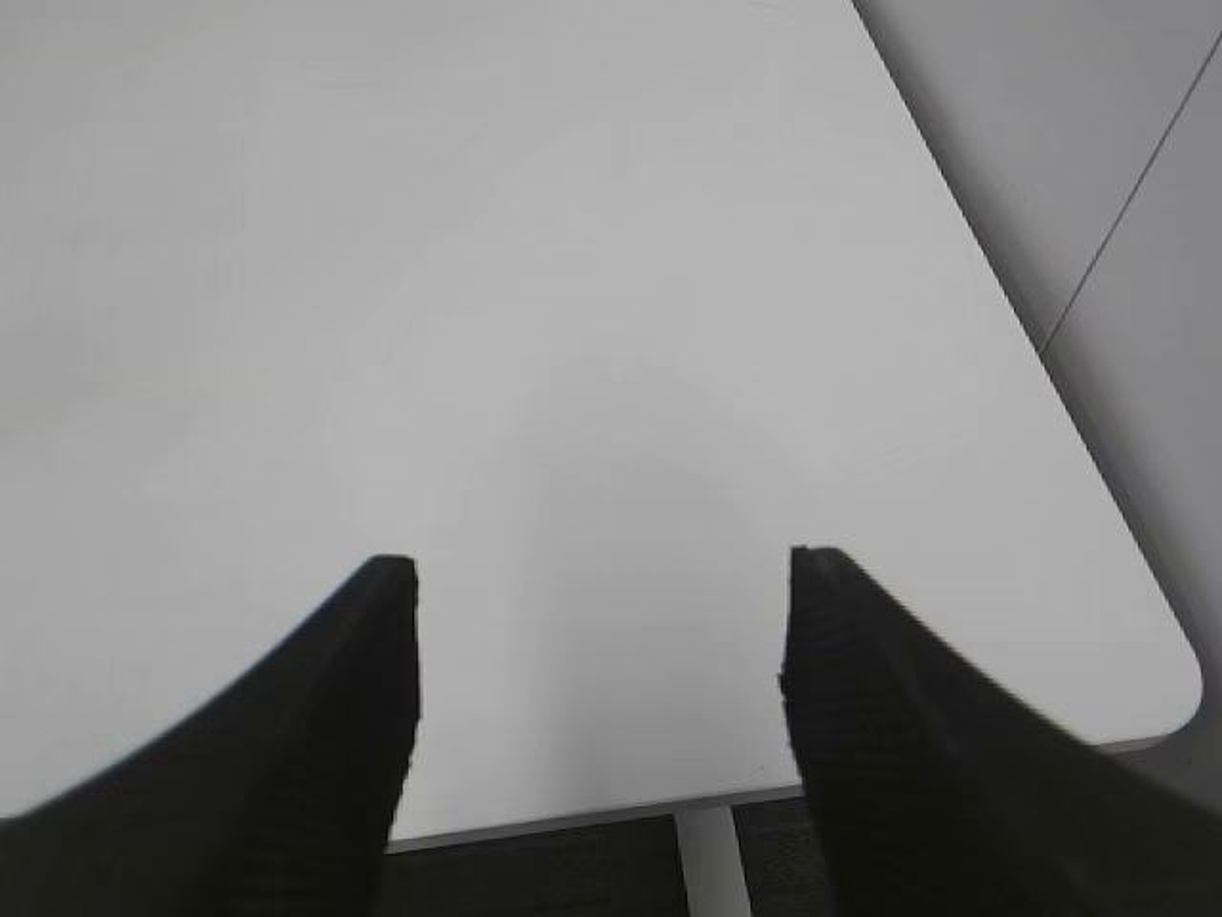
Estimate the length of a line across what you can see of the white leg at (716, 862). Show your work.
Physical span ≈ 5.7 cm
Opposite edges: (682, 869), (739, 859)
Span in the image = √((739 − 682)² + (869 − 859)²) = 58 px
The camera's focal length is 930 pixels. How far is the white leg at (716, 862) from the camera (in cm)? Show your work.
Distance from the camera = focal length × physical span ÷ span in the image = 930 × 5.7 ÷ 58 = 91.4 cm
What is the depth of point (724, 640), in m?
0.361
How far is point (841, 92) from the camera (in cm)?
58.3
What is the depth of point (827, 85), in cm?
58.7
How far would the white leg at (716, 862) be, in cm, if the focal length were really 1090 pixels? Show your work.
Distance from the camera = focal length × physical span ÷ span in the image = 1090 × 5.7 ÷ 58 = 107.1 cm
